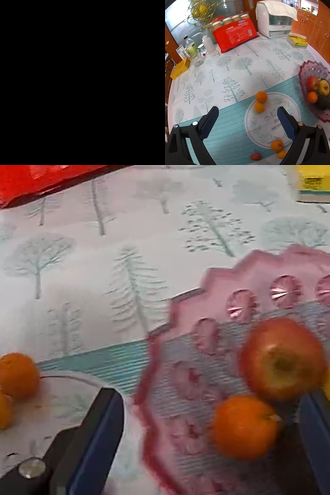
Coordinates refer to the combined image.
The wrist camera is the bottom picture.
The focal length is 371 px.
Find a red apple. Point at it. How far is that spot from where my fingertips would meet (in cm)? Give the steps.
Where the fingertips would meet: pixel (214, 400), depth: about 12.9 cm
Red apple: pixel (284, 357), depth: about 25.1 cm
Forward = object depth - fingertip depth = 25.1 - 12.9 = 12.2 cm
Right of the fingertips: about 5.0 cm
Down from the fingertips: about 0.5 cm
Total distance = sqrt(forward^2 + right^2 + down^2) = sqrt(12.2^2 + 5.0^2 + 0.5^2) = 13.2 cm
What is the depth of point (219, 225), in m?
0.467
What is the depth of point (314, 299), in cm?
32.2
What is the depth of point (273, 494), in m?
0.219
